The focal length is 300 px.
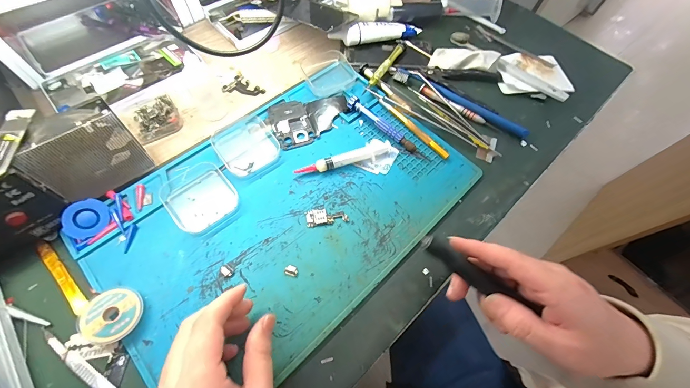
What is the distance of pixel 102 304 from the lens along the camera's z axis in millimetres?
254

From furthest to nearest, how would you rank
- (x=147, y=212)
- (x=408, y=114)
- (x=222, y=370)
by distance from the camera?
1. (x=408, y=114)
2. (x=147, y=212)
3. (x=222, y=370)

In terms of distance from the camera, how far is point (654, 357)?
0.696 feet

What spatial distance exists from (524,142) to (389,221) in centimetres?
21.1

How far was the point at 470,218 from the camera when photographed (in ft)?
1.06

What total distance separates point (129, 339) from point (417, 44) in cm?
49.8

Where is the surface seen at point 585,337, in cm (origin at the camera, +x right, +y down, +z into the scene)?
(16.8, 10.0, 20.9)

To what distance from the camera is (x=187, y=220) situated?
30.1 cm

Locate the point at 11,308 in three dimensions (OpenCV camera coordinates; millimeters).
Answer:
(-286, 98, 257)

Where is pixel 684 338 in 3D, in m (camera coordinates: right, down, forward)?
(0.274, 0.117, 0.242)

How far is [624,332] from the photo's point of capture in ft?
0.70

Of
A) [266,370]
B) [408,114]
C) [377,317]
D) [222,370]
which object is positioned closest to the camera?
[222,370]

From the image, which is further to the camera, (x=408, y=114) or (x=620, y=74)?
(x=620, y=74)

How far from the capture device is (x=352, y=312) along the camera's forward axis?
0.28 meters

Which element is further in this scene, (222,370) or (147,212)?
(147,212)

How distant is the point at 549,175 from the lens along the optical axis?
147.2cm

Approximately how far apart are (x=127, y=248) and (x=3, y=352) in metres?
0.10

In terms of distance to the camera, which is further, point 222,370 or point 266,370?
point 266,370

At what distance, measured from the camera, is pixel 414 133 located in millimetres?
372

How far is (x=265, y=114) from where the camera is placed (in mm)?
369

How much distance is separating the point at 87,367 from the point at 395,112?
1.290ft

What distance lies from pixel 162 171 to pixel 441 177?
313mm

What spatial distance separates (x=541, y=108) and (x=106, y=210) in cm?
52.8
